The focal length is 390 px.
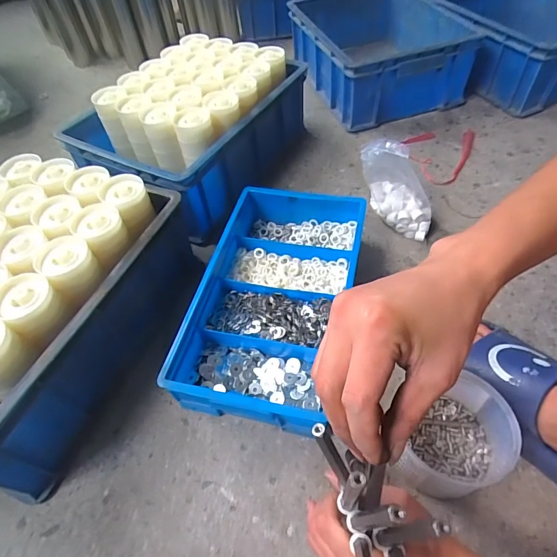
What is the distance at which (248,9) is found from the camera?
1.152 meters

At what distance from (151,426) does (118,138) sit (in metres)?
0.520

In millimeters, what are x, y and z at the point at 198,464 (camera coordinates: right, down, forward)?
(-94, 220, 461)

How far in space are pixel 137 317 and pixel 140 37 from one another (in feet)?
2.983

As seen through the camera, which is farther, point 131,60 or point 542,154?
point 131,60

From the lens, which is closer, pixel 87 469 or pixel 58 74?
pixel 87 469

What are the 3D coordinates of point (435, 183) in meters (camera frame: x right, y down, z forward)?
(0.296, -0.179, 0.734)

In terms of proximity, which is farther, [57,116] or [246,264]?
[57,116]

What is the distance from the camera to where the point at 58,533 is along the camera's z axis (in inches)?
16.98

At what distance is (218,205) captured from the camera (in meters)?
0.677

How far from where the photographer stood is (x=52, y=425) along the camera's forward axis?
43.9 centimetres

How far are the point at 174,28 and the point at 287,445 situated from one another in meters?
1.221

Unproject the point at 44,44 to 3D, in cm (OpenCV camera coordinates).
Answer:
(-79.1, -79.1, 131.7)

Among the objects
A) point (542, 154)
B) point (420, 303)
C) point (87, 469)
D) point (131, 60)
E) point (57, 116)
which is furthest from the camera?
point (131, 60)

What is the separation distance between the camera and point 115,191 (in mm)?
525

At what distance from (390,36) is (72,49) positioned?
3.041ft

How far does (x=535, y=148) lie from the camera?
2.537 ft

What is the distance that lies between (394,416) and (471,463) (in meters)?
0.257

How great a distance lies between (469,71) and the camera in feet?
2.737

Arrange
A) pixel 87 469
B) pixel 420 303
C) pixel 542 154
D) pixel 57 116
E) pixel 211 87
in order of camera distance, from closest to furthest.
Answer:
pixel 420 303
pixel 87 469
pixel 211 87
pixel 542 154
pixel 57 116

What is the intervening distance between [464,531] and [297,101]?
0.734m

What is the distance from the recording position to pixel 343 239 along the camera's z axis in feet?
2.030

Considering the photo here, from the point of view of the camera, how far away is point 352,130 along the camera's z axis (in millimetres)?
859
